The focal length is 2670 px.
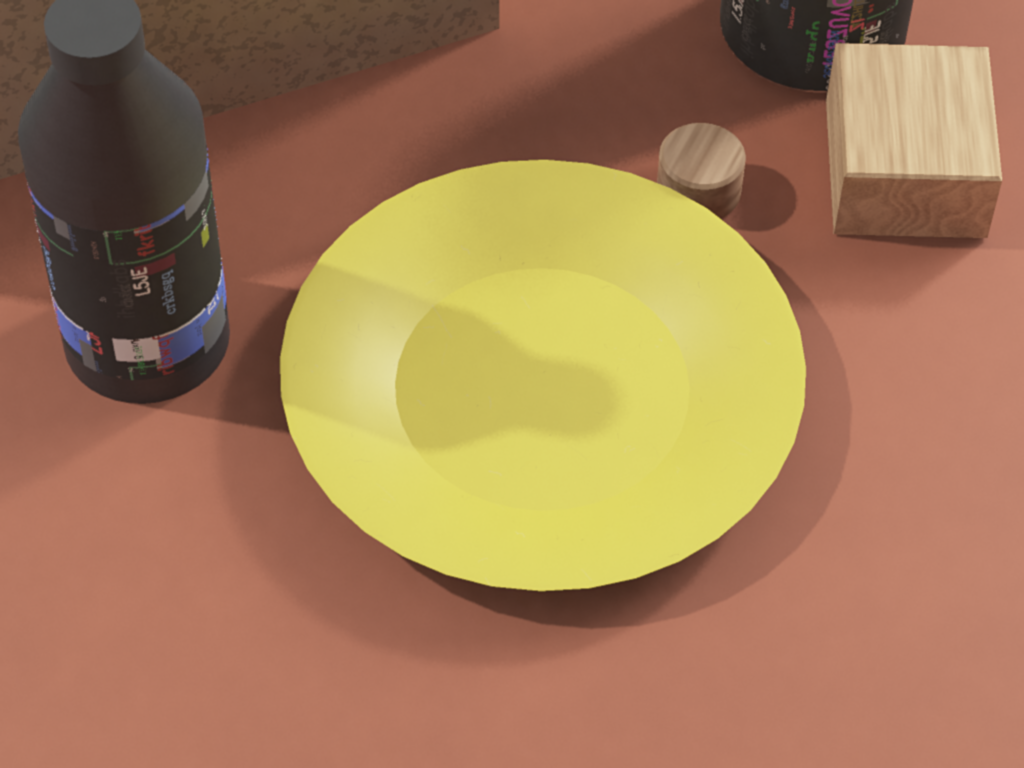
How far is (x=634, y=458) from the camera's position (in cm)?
93.5

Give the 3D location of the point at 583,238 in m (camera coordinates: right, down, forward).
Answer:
(0.026, -0.054, 0.984)

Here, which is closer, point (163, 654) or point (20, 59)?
point (163, 654)

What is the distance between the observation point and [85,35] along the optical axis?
82.7 cm

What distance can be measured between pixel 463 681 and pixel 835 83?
278 mm

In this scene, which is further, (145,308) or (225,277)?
(225,277)

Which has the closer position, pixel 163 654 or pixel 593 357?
pixel 163 654

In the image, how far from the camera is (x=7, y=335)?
38.07 inches

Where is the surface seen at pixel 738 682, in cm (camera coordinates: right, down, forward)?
(7.5, 9.9, 88.9)

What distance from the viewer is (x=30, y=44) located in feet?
3.14

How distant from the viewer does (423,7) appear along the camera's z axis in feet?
3.37

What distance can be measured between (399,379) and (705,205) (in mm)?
134

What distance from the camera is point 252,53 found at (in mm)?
1009

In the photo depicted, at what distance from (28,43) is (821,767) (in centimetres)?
37.9

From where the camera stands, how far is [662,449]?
937mm

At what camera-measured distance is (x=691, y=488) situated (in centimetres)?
91.9

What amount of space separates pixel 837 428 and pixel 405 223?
17.4 cm
